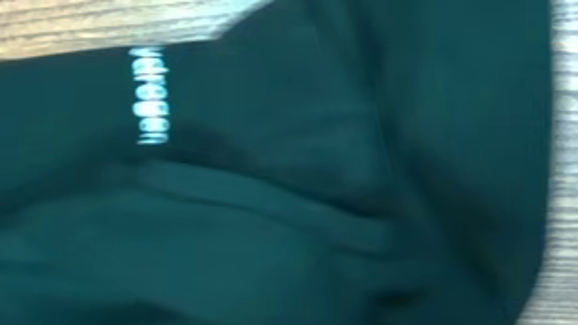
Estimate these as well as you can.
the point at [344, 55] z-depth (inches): 11.7
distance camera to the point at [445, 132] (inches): 11.4
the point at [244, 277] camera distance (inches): 12.1
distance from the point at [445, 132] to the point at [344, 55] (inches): 2.4
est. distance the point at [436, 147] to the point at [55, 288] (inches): 8.4
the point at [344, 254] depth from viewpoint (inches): 11.9
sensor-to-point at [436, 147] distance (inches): 11.4
